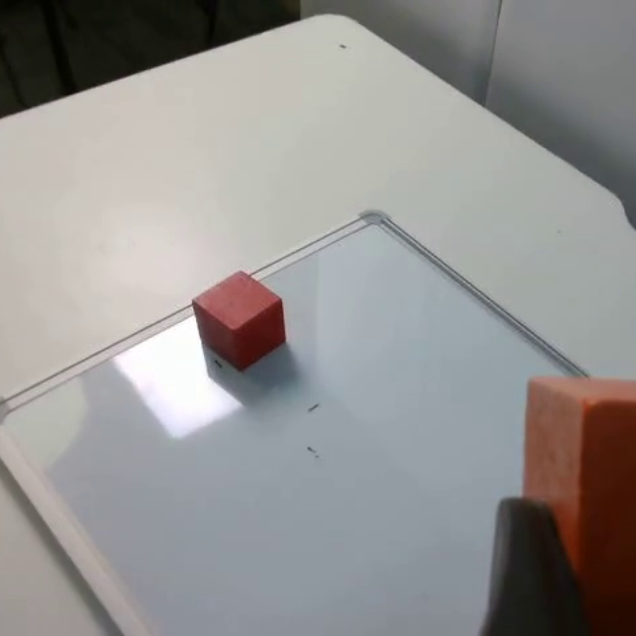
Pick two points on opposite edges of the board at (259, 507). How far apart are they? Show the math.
True span ≈ 39.6 cm
Edges: (96, 593), (557, 352)
Span in the image = √((557 - 96)² + (593 - 352)²) = 520 px
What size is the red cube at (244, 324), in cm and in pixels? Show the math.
True span ≈ 6.7 cm
Edges: (217, 283), (264, 354)
Span in the image = √((264 - 217)² + (354 - 283)²) = 85 px
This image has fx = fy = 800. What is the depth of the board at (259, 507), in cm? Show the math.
Distance = focal length · true span / span in the image = 800 · 39.6 / 520 = 60.9 cm
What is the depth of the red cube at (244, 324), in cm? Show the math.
Distance = focal length · true span / span in the image = 800 · 6.7 / 85 = 63.1 cm
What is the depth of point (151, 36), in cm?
229.7
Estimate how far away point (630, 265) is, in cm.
78.2
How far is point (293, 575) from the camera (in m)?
0.54
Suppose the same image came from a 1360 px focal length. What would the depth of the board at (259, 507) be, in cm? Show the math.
Distance = focal length · true span / span in the image = 1360 · 39.6 / 520 = 103.6 cm
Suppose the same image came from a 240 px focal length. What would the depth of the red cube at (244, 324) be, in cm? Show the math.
Distance = focal length · true span / span in the image = 240 · 6.7 / 85 = 18.9 cm
